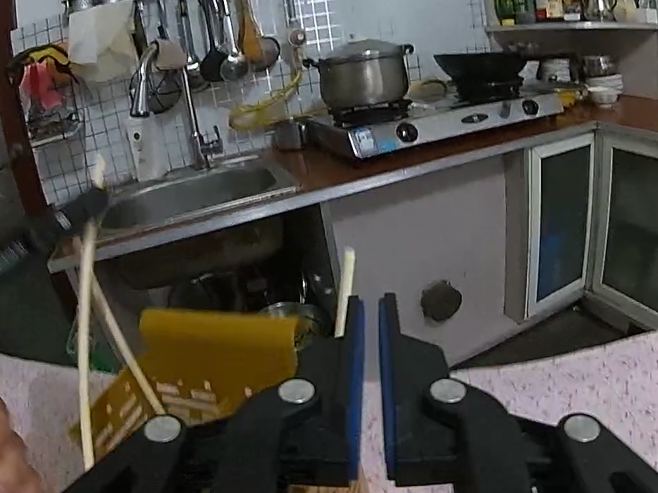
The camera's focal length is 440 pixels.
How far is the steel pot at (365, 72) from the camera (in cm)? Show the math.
Actual span ~ 18.2 cm
Edge pixels: (356, 40), (364, 106)
Span in pixels = sqrt((364 - 356)**2 + (106 - 40)**2) = 66 px
Depth = focal length * actual span / span in pixels = 440 * 18.2 / 66 = 121.3 cm
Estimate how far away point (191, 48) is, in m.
1.183
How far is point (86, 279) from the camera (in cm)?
20.7
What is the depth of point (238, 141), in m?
1.360
